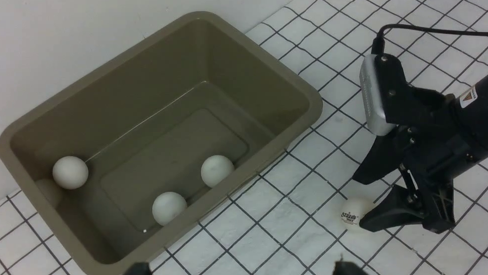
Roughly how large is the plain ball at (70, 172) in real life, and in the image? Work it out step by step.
Real size ≈ 4.0 cm
Endpoints: (70, 156), (70, 189)
Apparent size = 189 − 156 = 33 px
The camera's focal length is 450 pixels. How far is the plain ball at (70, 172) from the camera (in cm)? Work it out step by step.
Distance = focal length × real size ÷ apparent size = 450 × 4.0 ÷ 33 = 54.5 cm
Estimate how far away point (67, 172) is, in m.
0.535
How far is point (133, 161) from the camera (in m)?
0.574
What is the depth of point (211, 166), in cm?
52.4
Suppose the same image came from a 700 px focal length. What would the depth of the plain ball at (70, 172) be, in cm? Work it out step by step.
Distance = focal length × real size ÷ apparent size = 700 × 4.0 ÷ 33 = 84.8 cm
